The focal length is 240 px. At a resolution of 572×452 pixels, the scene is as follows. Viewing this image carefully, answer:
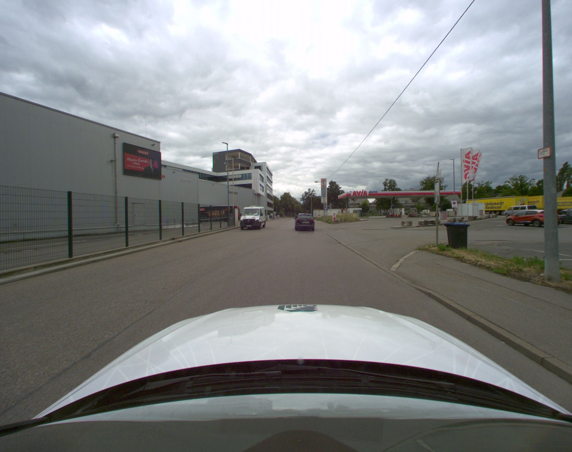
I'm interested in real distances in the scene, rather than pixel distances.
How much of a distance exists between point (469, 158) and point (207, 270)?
38205 mm

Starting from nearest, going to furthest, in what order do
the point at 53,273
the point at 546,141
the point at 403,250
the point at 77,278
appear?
1. the point at 546,141
2. the point at 77,278
3. the point at 53,273
4. the point at 403,250

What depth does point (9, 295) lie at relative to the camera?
4.93 metres

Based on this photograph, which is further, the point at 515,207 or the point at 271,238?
the point at 515,207

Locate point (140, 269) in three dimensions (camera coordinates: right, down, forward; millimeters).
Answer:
(-4057, 1196, 6911)

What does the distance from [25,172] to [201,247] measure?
15.9 m

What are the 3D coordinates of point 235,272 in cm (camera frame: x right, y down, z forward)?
(-133, 120, 650)

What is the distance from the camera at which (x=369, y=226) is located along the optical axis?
26.3 m

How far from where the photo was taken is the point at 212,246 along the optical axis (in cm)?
1173

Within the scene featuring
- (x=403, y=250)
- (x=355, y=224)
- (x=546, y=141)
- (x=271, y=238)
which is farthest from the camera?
(x=355, y=224)

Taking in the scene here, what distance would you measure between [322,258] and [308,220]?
42.7ft

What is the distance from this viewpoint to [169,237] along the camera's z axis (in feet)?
52.4

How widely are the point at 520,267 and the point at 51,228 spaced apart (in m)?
26.3

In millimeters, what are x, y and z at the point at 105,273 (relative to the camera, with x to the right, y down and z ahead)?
(-4806, 1227, 6633)

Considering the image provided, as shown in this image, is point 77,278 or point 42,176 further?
point 42,176

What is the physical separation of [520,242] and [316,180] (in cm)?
3666

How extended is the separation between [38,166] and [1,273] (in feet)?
55.1

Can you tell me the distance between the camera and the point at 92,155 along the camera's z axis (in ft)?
67.7

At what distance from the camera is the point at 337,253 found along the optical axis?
9.63m

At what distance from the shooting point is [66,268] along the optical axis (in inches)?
284

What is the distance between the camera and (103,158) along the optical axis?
2141 centimetres

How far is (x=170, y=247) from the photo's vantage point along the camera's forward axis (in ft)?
36.9

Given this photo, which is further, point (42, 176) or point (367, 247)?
point (42, 176)
